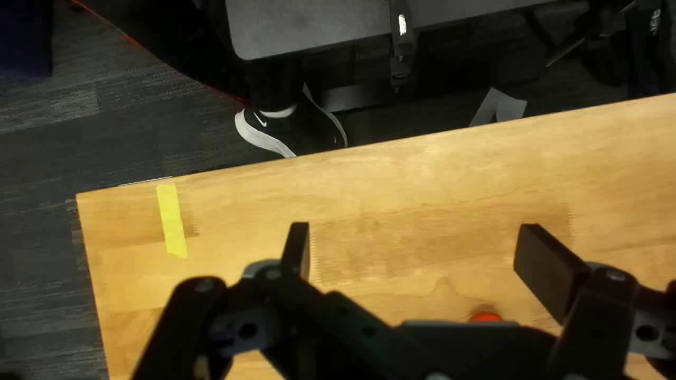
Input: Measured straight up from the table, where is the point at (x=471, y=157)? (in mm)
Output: 0
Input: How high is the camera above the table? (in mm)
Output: 425
